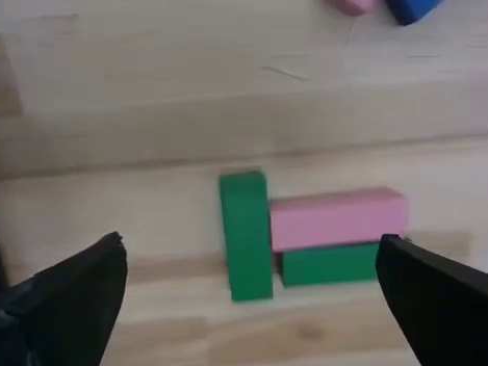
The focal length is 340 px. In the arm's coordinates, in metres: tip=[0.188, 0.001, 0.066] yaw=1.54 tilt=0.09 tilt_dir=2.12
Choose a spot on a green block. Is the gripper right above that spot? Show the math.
Green block: at (245, 202)
Spot straight below the gripper: (234, 188)
Offset right in the image: about 0.005 m
Offset up in the image: about -0.008 m
Image right, in the arm's axes = (cos(yaw), sin(yaw)) = (cos(1.54), sin(1.54)) = (0.031, 1.000)
Image up, in the arm's axes = (-sin(yaw), cos(yaw)) = (-1.000, 0.031)
Move = offset right * image right + offset up * image up = 0.005 * (0.031, 1.000) + (-0.008) * (-1.000, 0.031) = (0.008, 0.005) m
New position = tip + move = (0.188, 0.001) + (0.008, 0.005) = (0.196, 0.006) m
Length of the move = sqrt(0.008^2 + 0.005^2) = 0.009 m
Lined up (within 0.02 m)? 0.009 < 0.02, so yes
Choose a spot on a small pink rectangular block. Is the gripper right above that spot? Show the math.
Small pink rectangular block: at (347, 217)
Spot straight below the gripper: (234, 188)
Offset right in the image: about 0.061 m
Offset up in the image: about -0.017 m
Image right, in the arm's axes = (cos(yaw), sin(yaw)) = (cos(1.54), sin(1.54)) = (0.031, 1.000)
Image up, in the arm's axes = (-sin(yaw), cos(yaw)) = (-1.000, 0.031)
Move = offset right * image right + offset up * image up = 0.061 * (0.031, 1.000) + (-0.017) * (-1.000, 0.031) = (0.019, 0.060) m
New position = tip + move = (0.188, 0.001) + (0.019, 0.060) = (0.207, 0.061) m
Length of the move = sqrt(0.019^2 + 0.060^2) = 0.063 m
Lined up (within 0.02 m)? 0.063 >= 0.02, so no
